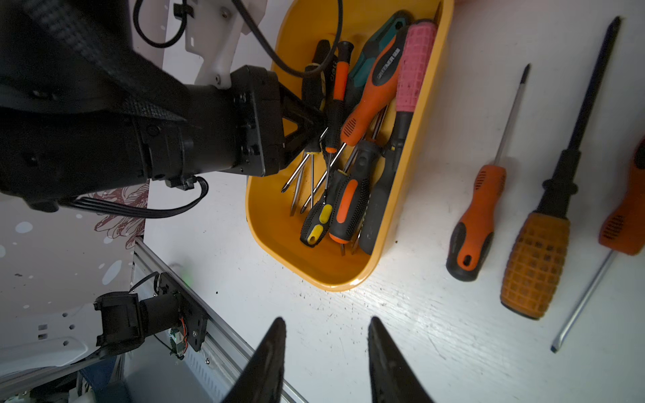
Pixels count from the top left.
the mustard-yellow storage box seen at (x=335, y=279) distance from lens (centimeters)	19.0
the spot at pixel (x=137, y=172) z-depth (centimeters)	11.6
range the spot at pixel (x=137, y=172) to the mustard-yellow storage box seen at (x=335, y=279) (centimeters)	14.9
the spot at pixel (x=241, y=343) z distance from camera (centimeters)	35.1
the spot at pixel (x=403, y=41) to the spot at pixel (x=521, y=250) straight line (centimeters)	16.7
